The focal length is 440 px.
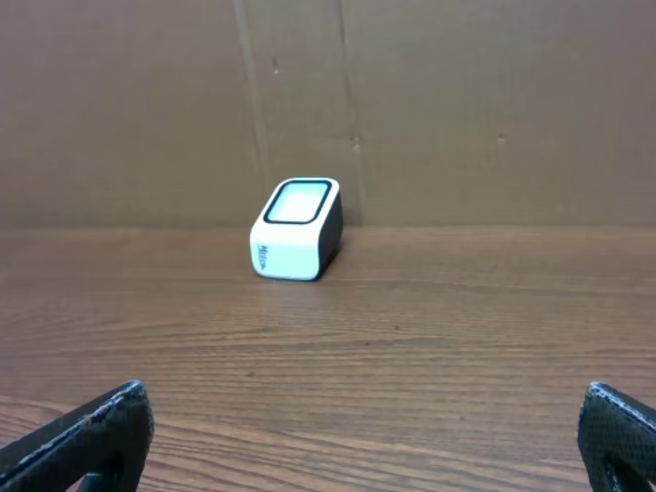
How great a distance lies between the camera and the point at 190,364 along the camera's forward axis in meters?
0.42

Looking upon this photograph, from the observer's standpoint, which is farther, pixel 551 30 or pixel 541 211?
pixel 541 211

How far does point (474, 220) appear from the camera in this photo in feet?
1.99

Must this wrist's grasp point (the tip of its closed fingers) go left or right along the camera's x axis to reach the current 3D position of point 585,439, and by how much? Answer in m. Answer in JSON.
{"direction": "right", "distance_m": 0.047}

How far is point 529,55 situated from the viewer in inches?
19.79

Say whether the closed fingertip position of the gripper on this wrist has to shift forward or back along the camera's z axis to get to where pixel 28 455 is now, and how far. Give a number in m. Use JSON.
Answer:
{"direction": "back", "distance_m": 0.028}

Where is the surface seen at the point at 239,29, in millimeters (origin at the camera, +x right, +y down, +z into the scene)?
(-117, -291, 601)

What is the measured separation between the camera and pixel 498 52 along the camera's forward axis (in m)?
0.51

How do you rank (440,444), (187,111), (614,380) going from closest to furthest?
(440,444), (614,380), (187,111)

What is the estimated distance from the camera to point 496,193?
582mm

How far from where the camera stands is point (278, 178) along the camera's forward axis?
678 mm

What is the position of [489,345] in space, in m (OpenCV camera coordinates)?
(0.144, 0.088, 0.382)

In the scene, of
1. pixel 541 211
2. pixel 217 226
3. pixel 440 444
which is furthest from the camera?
pixel 217 226

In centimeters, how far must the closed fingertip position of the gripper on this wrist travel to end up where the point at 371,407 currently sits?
26.1

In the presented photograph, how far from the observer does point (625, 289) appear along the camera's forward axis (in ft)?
1.39

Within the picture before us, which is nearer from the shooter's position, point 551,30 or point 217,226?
point 551,30

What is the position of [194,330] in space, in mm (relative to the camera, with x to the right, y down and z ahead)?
(-137, 87, 471)

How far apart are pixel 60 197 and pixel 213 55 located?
16.60 inches

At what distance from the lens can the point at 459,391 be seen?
33.9 centimetres

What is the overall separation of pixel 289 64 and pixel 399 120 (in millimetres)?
168

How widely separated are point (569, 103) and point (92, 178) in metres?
0.75

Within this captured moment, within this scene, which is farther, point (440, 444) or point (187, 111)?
point (187, 111)

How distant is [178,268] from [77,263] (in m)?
0.18

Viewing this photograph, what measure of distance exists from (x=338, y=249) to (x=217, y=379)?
10.08 inches

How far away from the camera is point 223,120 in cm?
66.7

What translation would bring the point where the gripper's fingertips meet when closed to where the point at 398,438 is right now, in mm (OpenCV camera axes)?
(43, 101, 215)

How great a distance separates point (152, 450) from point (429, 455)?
0.20 m
